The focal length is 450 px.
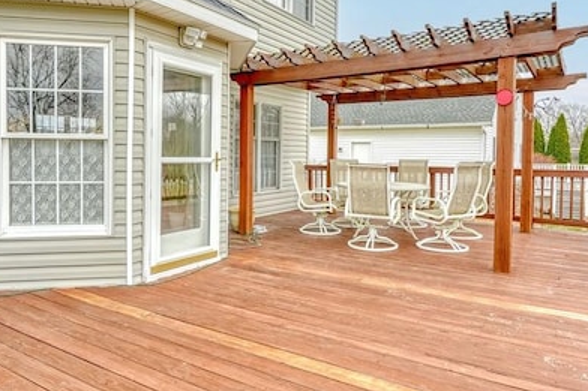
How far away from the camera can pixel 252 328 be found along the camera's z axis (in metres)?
3.14

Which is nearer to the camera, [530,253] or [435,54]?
[435,54]

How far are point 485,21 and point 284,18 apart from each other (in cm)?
460

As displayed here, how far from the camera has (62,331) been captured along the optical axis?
295 centimetres

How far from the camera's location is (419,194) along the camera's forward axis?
24.6 ft

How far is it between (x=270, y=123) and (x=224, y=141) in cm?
336

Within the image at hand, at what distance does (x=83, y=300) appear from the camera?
3565 millimetres

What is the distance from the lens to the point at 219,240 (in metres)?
5.03

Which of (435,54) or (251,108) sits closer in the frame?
(435,54)

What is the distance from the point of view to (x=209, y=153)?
189 inches

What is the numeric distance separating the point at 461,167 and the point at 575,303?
7.77 feet

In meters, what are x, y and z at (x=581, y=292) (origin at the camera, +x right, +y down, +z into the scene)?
(2.51, 0.84, 4.21)

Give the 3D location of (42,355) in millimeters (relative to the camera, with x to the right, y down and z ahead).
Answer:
(-1456, 922, 2605)

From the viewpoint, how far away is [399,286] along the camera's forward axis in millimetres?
4237

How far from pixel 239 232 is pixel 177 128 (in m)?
2.57

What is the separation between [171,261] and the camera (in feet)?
14.4

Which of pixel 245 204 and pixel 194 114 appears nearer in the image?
pixel 194 114

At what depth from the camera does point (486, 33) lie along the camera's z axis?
4630 millimetres

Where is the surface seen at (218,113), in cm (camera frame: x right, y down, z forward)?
(-83, -90, 480)

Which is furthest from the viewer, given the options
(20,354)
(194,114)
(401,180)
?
(401,180)

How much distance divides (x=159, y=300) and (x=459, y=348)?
7.26ft

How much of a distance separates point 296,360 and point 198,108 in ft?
9.41

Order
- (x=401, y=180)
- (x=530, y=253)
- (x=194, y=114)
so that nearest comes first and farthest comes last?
(x=194, y=114), (x=530, y=253), (x=401, y=180)
